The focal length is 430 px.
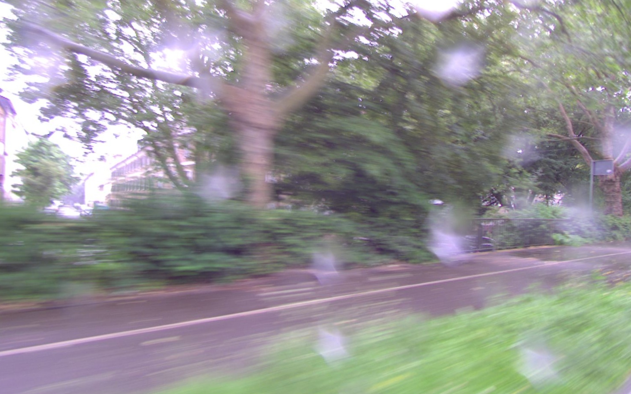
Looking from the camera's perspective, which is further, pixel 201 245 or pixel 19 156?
pixel 19 156

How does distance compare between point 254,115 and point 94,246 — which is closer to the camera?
point 94,246

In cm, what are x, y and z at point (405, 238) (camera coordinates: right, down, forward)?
(208, 93, 979)

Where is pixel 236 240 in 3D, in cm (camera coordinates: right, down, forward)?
(-125, 66, 687)

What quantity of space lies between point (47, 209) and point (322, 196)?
5822mm

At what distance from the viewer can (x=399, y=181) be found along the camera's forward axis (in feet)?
29.1

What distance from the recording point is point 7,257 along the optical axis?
5.03m

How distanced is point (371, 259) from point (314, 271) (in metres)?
1.75

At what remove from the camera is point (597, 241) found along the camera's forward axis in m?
17.4

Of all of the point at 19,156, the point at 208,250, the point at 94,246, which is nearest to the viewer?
the point at 94,246

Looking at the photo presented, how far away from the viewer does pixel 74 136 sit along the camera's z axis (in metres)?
25.8

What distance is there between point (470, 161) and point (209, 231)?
7376 mm

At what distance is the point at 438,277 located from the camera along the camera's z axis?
779 cm

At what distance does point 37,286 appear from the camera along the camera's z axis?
202 inches

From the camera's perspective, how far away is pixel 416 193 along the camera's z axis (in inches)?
380

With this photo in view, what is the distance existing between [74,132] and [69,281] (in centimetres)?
1955

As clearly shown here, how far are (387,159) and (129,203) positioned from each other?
4.74 metres

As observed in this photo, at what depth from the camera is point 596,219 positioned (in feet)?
59.1

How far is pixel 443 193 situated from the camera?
434 inches

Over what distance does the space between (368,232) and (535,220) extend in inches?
433

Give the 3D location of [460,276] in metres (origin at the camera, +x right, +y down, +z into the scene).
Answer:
(2.74, 1.45, 8.02)

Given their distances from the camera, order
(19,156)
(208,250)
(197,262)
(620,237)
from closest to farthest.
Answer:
(197,262), (208,250), (620,237), (19,156)

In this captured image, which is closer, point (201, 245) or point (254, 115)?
point (201, 245)
